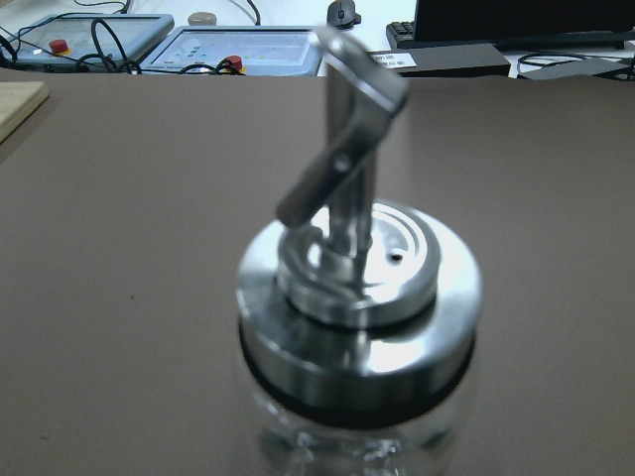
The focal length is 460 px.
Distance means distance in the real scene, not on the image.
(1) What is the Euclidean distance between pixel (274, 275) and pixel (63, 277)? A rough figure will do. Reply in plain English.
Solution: About 221mm apart.
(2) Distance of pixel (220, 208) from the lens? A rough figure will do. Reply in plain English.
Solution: 370mm.
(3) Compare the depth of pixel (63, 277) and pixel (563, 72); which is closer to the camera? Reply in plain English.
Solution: Pixel (63, 277) sits closer.
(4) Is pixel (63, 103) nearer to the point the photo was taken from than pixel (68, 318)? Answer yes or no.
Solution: No.
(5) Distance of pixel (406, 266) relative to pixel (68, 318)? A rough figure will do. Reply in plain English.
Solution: Estimated: 240mm.
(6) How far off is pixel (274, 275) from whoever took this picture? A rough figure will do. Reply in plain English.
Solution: About 170mm from the camera.
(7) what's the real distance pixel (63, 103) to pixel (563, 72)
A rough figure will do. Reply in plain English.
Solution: Best guess: 640mm.
